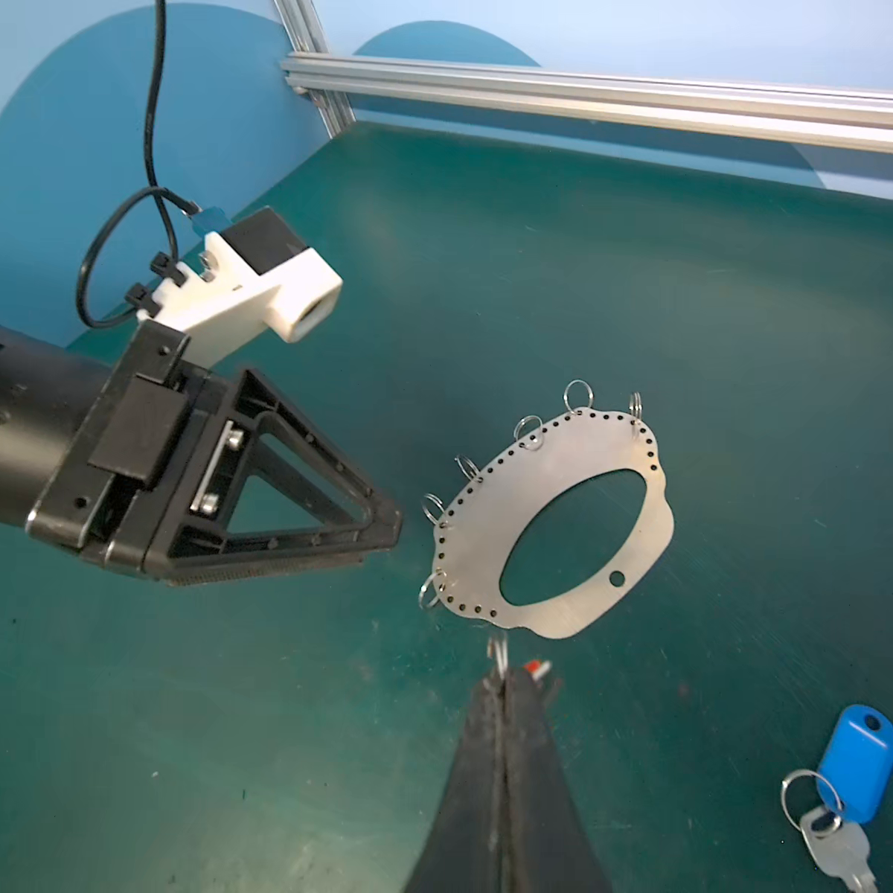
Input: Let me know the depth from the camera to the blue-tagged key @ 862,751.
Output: 22.2 centimetres
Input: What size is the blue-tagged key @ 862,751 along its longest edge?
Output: 4.2 centimetres
